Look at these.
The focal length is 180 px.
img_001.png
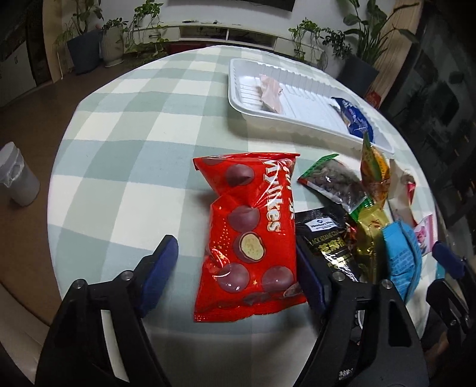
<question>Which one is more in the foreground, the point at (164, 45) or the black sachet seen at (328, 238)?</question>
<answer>the black sachet seen at (328, 238)</answer>
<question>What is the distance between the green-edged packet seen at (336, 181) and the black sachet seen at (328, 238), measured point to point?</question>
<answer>2.6 in</answer>
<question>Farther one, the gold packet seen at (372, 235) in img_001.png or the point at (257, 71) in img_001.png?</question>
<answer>the point at (257, 71) in img_001.png</answer>
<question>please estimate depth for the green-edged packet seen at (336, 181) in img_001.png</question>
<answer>6.0 in</answer>
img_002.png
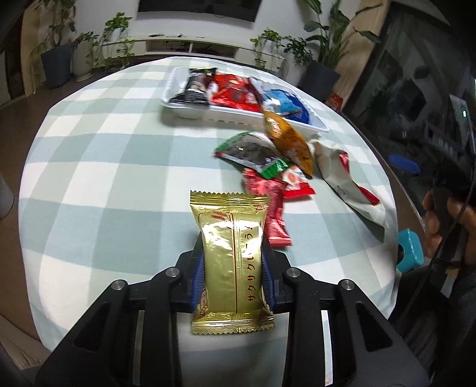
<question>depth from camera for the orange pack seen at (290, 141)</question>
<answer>6.9 in</answer>
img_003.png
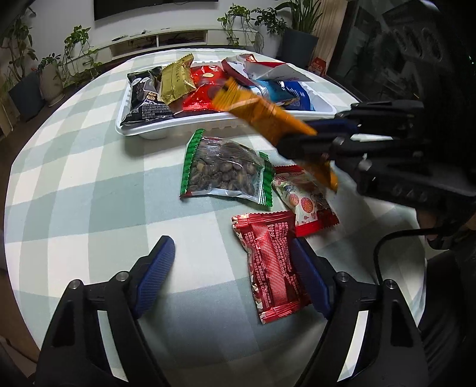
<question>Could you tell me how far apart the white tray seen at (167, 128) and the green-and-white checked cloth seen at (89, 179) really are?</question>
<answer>3.7 in</answer>
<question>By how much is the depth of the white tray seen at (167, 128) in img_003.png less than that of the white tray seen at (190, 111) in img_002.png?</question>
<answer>2.3 in</answer>
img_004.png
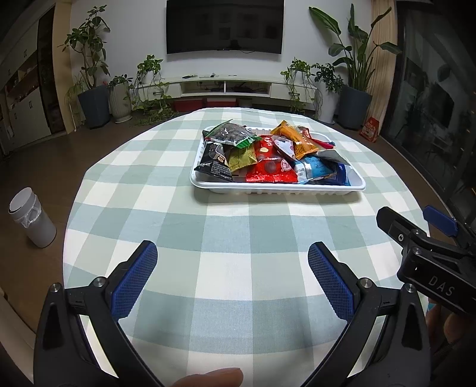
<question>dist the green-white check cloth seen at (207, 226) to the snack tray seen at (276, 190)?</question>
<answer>4.1 in</answer>
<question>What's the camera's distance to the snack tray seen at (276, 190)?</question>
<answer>9.7 in</answer>
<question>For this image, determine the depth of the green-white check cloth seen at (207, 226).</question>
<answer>8.5 in</answer>
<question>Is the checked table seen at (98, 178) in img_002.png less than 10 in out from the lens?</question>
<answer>yep</answer>
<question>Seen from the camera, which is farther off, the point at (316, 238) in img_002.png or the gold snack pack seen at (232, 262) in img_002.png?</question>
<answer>the point at (316, 238) in img_002.png</answer>
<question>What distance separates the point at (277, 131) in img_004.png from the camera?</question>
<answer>13.5 in</answer>
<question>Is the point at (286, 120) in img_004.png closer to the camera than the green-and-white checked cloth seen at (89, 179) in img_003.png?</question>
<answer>nope</answer>
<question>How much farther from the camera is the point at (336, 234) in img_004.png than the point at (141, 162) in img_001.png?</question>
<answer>2.0 in</answer>
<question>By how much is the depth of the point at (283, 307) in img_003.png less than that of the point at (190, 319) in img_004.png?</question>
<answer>1.4 in</answer>
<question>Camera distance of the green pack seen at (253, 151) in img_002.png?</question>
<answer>7.2 in</answer>
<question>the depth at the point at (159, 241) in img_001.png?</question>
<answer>4.7 in</answer>
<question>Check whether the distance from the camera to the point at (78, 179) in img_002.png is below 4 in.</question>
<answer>nope</answer>
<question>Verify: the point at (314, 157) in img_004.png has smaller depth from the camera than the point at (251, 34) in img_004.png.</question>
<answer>yep</answer>
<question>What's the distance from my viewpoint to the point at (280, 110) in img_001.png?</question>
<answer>8.8 in</answer>
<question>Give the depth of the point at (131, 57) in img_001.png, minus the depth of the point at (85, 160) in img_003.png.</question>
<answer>49.9 in</answer>
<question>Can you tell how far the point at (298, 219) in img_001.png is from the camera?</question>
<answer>5.1 in</answer>
